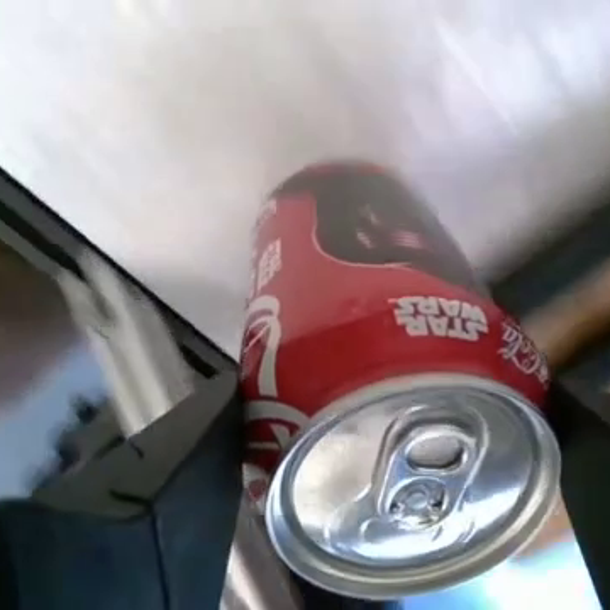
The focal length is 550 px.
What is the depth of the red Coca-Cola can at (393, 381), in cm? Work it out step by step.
Real size ≈ 5.1 cm
Opposite edges: (241, 380), (547, 383)
Size in pixels = √((547 − 241)² + (383 − 380)²) = 306 px
Depth = focal length × real size / size in pixels = 550 × 5.1 / 306 = 9.2 cm
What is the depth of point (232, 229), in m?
0.20
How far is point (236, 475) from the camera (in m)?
0.08
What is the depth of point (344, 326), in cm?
8.6
